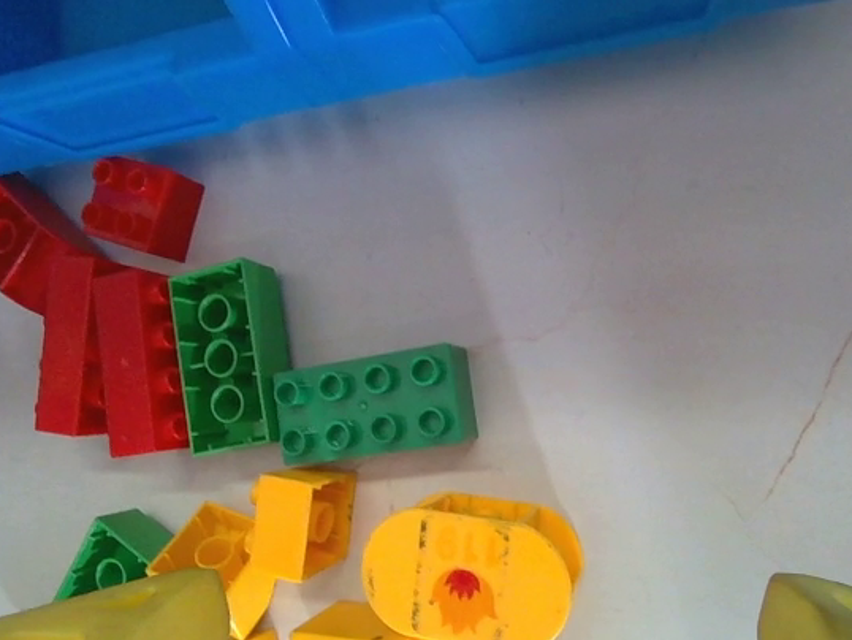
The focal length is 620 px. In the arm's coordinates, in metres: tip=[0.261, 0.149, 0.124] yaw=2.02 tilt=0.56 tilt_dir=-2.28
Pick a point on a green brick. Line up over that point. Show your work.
Green brick: at (403, 400)
Spot straight below the gripper: (578, 499)
Error right in the picture ≈ -0.053 m
Error up in the picture ≈ 0.032 m
Picture right, in the arm's axes = (cos(yaw), sin(yaw)) = (cos(2.02), sin(2.02)) = (-0.434, 0.901)
Picture up, in the arm's axes = (-sin(yaw), cos(yaw)) = (-0.901, -0.434)
Move = error right * picture right + error up * picture up = -0.053 * (-0.434, 0.901) + 0.032 * (-0.901, -0.434) = (-0.006, -0.062) m
New position = tip + move = (0.261, 0.149) + (-0.006, -0.062) = (0.255, 0.087) m
Length of the move = sqrt((-0.006)^2 + (-0.062)^2) = 0.062 m
Lined up before moving (within 0.02 m)? 0.062 >= 0.02, so no
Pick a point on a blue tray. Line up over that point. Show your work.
Blue tray: at (86, 78)
Spot straight below the gripper: (578, 499)
Error right in the picture ≈ -0.142 m
Error up in the picture ≈ 0.129 m
Picture right, in the arm's axes = (cos(yaw), sin(yaw)) = (cos(2.02), sin(2.02)) = (-0.434, 0.901)
Picture up, in the arm's axes = (-sin(yaw), cos(yaw)) = (-0.901, -0.434)
Move = error right * picture right + error up * picture up = -0.142 * (-0.434, 0.901) + 0.129 * (-0.901, -0.434) = (-0.055, -0.184) m
New position = tip + move = (0.261, 0.149) + (-0.055, -0.184) = (0.206, -0.035) m
Length of the move = sqrt((-0.055)^2 + (-0.184)^2) = 0.192 m
Lined up before moving (within 0.02 m)? 0.192 >= 0.02, so no
